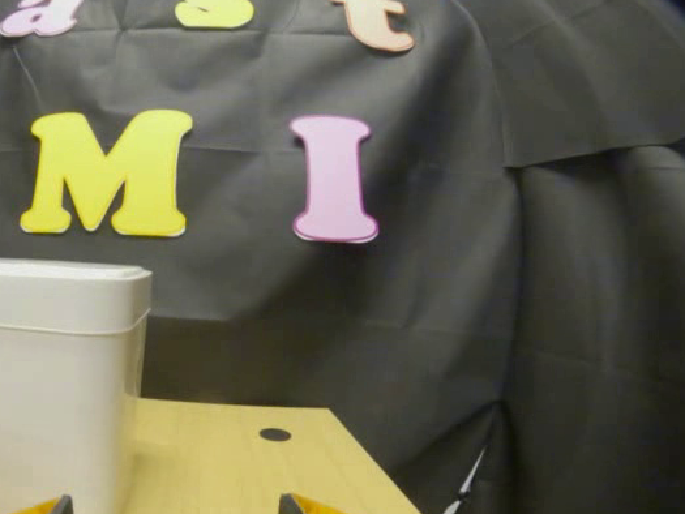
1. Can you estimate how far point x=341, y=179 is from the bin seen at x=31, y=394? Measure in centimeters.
70.5 cm
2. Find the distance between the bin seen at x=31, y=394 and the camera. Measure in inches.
9.3 in
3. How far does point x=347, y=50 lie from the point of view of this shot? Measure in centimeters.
89.5 cm
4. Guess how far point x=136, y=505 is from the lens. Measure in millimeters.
348 mm
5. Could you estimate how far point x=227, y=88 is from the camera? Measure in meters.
0.831 m
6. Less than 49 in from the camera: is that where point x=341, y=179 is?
Yes
